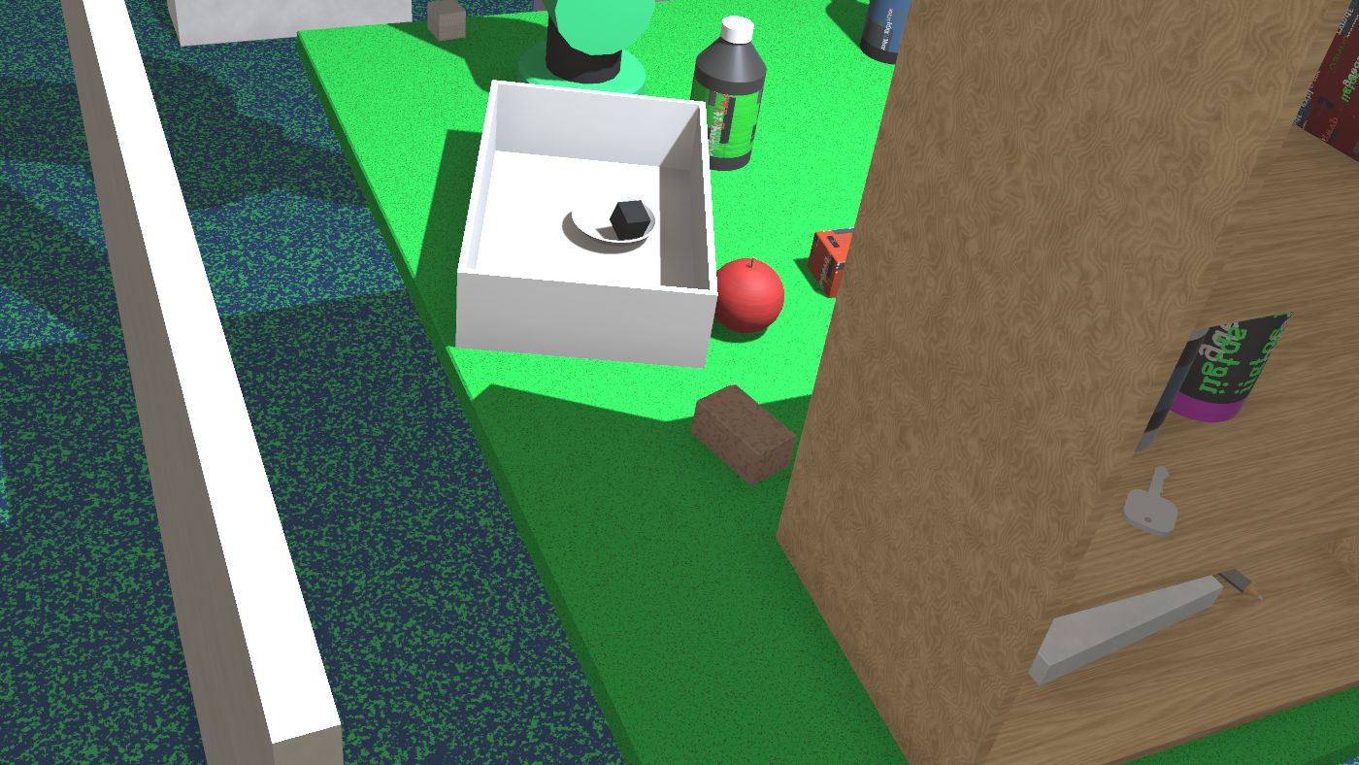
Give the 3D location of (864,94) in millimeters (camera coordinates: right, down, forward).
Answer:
(203, -316, 1473)

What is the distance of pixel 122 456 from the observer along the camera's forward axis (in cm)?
220.8

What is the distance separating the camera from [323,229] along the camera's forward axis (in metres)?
2.745

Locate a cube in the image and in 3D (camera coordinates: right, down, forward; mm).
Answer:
(447, 19), at (-248, -387, 1432)

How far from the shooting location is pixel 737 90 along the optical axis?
4.132 ft

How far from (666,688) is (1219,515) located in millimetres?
345

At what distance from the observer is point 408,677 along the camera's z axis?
1.953 m

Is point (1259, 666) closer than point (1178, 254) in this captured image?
No

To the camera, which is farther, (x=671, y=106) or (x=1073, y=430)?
(x=671, y=106)

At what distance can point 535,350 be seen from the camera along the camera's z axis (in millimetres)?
1071

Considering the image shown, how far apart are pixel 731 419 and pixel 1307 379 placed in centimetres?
38.8

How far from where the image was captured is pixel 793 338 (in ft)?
3.709

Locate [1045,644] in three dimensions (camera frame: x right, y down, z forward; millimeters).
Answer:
(238, 170, 870)

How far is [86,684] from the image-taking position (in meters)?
1.877

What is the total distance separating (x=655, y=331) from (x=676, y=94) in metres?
0.447

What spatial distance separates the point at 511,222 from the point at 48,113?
2179mm

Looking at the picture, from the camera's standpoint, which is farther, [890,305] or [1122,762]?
[1122,762]

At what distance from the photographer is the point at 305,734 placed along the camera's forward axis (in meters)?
0.395
